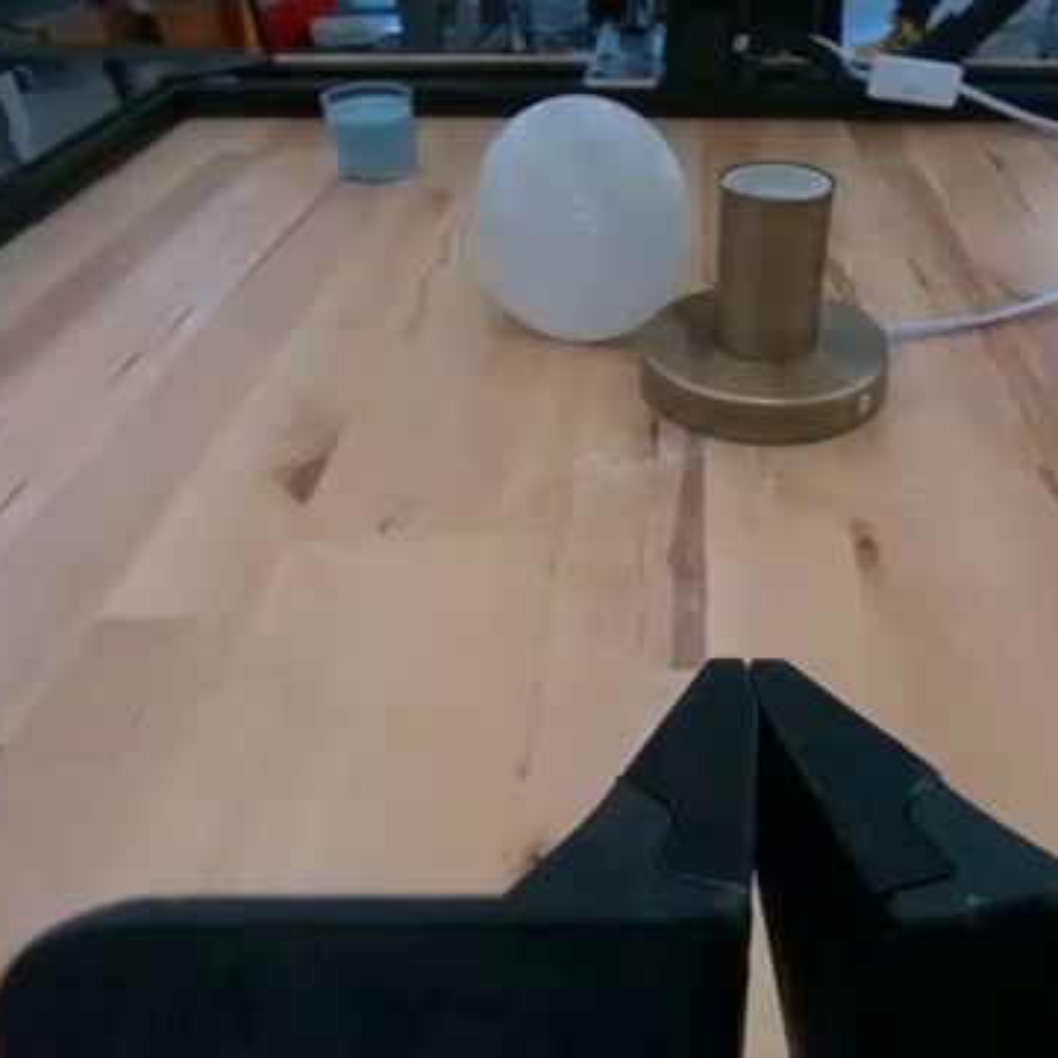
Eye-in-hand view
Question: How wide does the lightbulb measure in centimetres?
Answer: 8.7

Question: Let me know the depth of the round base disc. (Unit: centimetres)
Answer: 33.9

